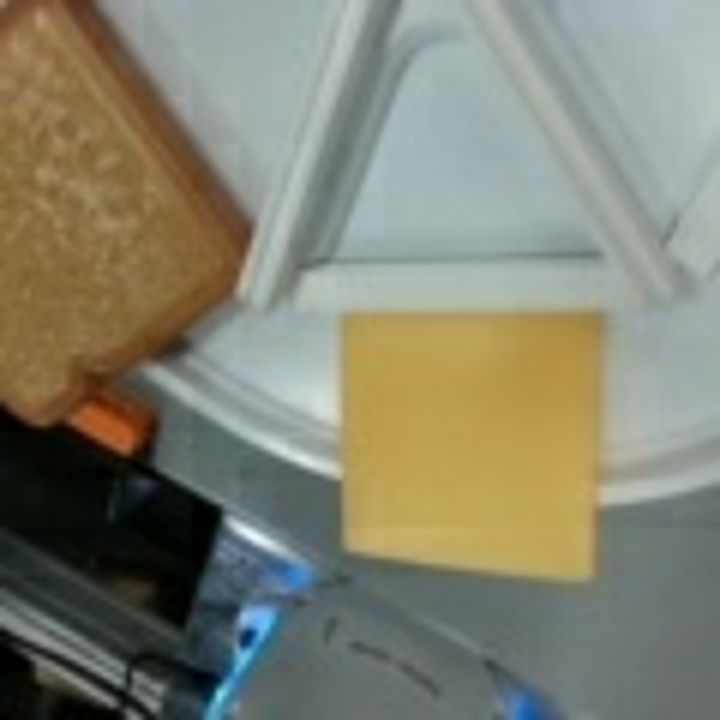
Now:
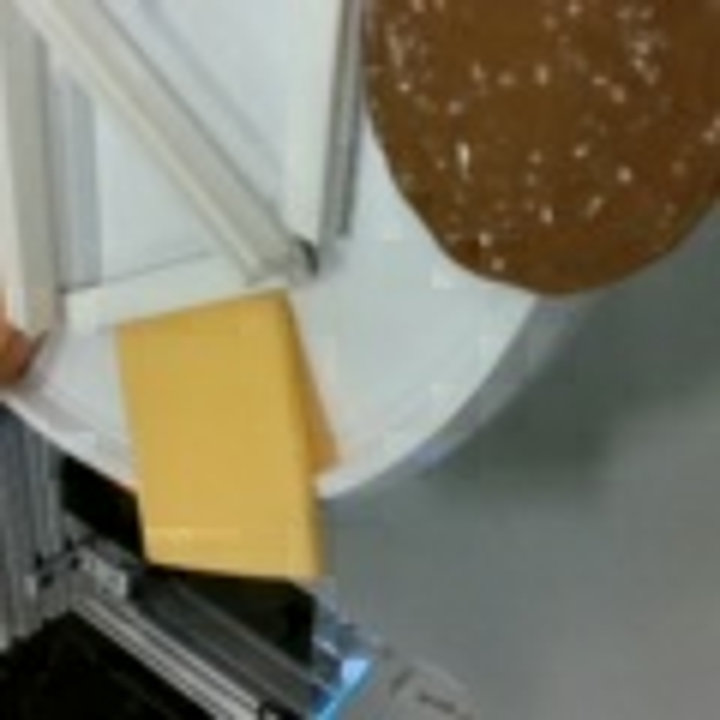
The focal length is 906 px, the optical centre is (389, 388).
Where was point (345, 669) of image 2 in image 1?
[240, 616]
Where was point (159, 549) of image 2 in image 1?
[365, 538]
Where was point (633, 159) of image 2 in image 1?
out of view
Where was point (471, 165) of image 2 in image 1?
out of view
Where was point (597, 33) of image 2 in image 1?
out of view
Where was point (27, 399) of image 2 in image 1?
[169, 366]
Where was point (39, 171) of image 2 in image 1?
[338, 149]
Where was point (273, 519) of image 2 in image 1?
[543, 521]
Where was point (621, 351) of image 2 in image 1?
out of view
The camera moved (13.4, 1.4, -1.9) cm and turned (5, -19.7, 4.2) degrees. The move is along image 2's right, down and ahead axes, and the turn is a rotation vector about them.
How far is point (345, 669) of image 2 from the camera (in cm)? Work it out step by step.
In image 1: (240, 616)
Lens distortion: small
With the camera's turn undone = (240, 616) rotated by (-5, 19.7, -4.2) degrees = (576, 704)
Shift in x = 576 - 345 = 231 px
Pixels from centre = 576 - 389 = 187 px
Depth = (focal length * move right - pixels from centre * move ahead) / shift = (906 * 13.4 - 187 * (-1.9)) / 231 = (12140.4 - (-355.3)) / 231 = 12495.7 / 231 = 54.1 cm
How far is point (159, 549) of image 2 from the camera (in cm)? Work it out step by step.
In image 1: (365, 538)
Lens distortion: small
With the camera's turn undone = (365, 538) rotated by (-5, 19.7, -4.2) degrees = (705, 621)
Shift in x = 705 - 159 = 546 px
Pixels from centre = 705 - 389 = 316 px
Depth = (focal length * move right - pixels from centre * move ahead) / shift = (906 * 13.4 - 316 * (-1.9)) / 546 = (12140.4 - (-600.4)) / 546 = 12740.8 / 546 = 23.3 cm
